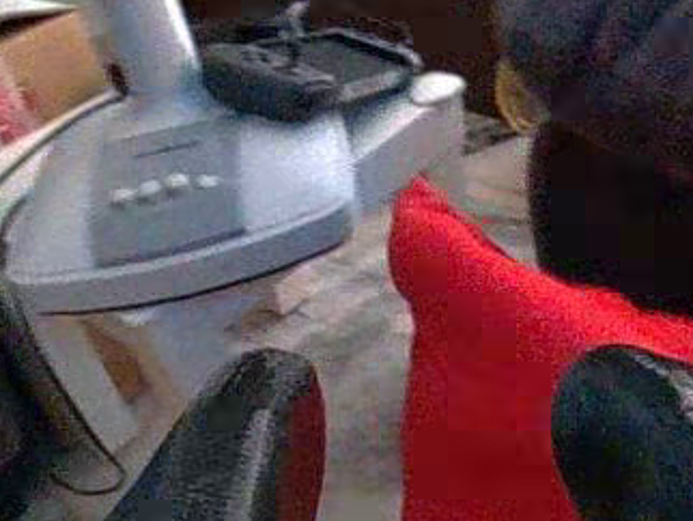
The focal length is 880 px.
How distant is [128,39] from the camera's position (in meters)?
0.644

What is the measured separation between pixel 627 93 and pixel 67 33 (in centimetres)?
69.5

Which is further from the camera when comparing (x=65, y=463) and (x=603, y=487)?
(x=65, y=463)

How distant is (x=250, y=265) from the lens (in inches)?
22.38

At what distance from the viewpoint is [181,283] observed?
22.32 inches

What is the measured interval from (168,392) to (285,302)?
17.81 inches

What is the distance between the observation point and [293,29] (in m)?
0.795

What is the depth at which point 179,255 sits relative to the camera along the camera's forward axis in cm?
56.2

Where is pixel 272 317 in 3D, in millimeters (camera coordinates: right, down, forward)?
(-91, 71, 1073)

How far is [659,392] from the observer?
7.9 centimetres

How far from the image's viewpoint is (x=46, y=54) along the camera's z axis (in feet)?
2.888

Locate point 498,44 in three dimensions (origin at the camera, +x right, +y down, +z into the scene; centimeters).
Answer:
(6.5, -9.3, 37.9)

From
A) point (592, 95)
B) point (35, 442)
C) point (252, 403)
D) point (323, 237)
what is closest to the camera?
point (252, 403)

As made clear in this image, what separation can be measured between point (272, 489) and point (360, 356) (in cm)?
92.7

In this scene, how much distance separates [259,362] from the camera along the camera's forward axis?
3.64 inches

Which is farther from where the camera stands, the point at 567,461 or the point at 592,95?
the point at 592,95

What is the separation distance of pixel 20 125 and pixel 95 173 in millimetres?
293

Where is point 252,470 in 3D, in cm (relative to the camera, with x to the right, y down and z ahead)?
(-0.8, 1.7, 7.0)

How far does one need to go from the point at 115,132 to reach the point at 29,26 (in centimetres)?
27.5

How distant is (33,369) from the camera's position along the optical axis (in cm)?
86.2

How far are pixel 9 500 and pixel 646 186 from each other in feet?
2.494

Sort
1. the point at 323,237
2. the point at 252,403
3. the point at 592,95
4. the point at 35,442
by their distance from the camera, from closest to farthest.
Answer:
the point at 252,403
the point at 592,95
the point at 323,237
the point at 35,442
